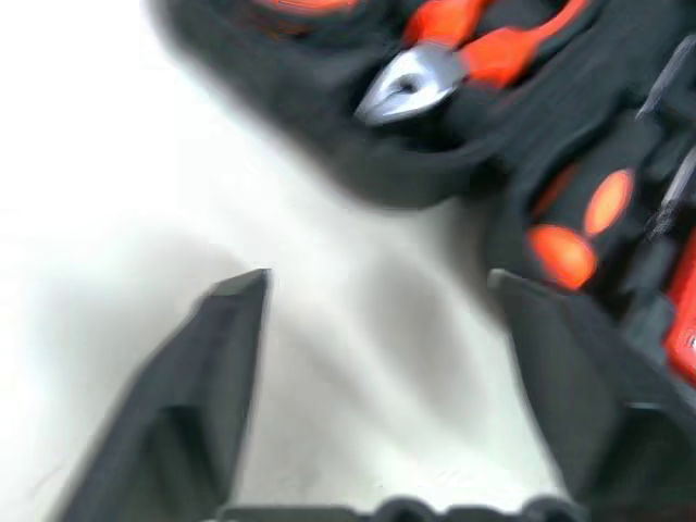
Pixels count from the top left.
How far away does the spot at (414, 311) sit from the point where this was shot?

The camera is 12.5 centimeters from the spot at (414, 311).

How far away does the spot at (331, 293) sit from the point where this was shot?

The camera is 12.2 centimeters from the spot at (331, 293).

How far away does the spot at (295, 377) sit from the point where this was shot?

The camera is 11.1 centimeters from the spot at (295, 377).

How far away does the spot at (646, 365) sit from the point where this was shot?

The camera is 6.5 centimeters from the spot at (646, 365).

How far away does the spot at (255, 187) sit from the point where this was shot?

The camera is 13.0 centimeters from the spot at (255, 187).

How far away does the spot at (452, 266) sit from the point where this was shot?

The camera is 13.3 centimeters from the spot at (452, 266).

